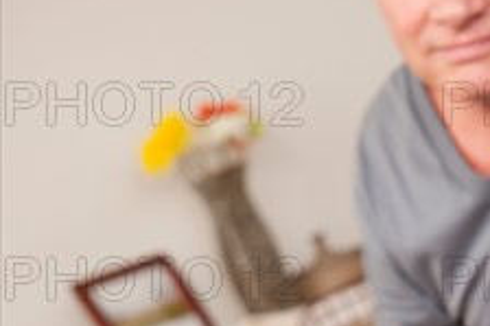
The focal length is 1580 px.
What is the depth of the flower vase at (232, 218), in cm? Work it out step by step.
Opposite edges: (207, 147), (272, 312)
True size ≈ 36.7 cm
Size in the image = √((272 - 207)² + (312 - 147)²) = 177 px
Distance = focal length · true size / size in the image = 1580 · 36.7 / 177 = 327.6 cm
